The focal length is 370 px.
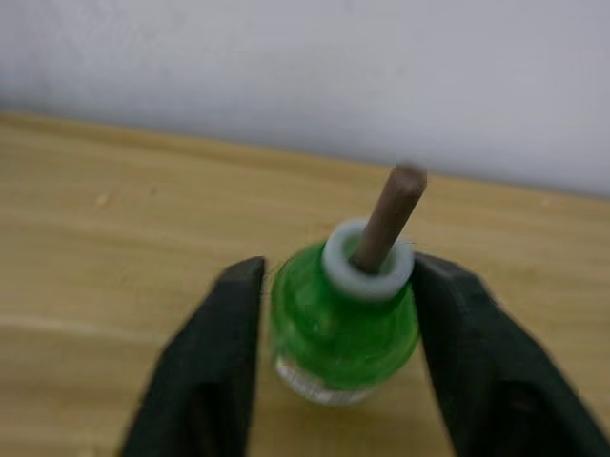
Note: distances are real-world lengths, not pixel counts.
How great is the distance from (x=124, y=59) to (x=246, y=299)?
231mm

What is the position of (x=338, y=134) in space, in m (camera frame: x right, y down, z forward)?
(0.024, -0.068, 0.267)

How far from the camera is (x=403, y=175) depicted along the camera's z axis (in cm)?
7.1

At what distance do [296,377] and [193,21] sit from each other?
0.210m

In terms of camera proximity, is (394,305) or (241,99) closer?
(394,305)

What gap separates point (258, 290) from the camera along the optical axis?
7.8cm

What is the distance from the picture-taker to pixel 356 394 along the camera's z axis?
10.3 cm

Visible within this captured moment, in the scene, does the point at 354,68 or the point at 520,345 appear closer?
the point at 520,345

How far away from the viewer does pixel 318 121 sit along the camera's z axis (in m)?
0.260

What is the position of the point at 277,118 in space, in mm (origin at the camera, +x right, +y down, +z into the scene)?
(-20, -78, 260)

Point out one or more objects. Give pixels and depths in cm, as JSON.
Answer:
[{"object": "green bottle", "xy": [342, 324], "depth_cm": 8.9}]

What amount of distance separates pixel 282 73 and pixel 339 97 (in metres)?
0.041

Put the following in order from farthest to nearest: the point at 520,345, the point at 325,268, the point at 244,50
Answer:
the point at 244,50 > the point at 325,268 > the point at 520,345

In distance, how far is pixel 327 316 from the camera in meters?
0.090

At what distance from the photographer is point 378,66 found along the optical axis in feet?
0.758

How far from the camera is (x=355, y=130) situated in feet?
0.864

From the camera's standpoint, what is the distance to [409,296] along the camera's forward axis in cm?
9.4

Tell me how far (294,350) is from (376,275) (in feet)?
0.107
